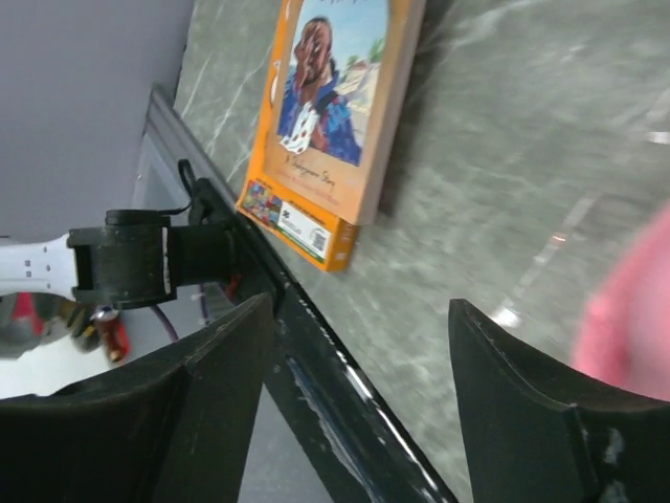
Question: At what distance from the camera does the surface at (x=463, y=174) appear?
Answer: around 283 millimetres

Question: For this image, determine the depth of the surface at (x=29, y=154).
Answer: around 633 millimetres

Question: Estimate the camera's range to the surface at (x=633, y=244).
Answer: around 210 millimetres

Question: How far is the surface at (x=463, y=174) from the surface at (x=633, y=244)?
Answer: around 108 millimetres

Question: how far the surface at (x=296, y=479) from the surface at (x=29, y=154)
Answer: around 537 millimetres

